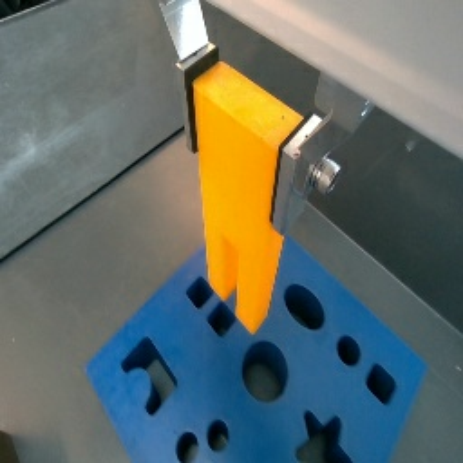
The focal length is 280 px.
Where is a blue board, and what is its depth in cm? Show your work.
Location: (181, 382)
Opposite edges: (100, 350), (411, 350)
Size in the image = 411 - 100 = 311 px
Physical size: about 29.4 cm
Distance = focal length * physical size / size in the image = 280 * 29.4 / 311 = 26.5 cm
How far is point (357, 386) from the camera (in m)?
0.250
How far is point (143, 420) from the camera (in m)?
0.237
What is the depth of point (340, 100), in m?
0.094
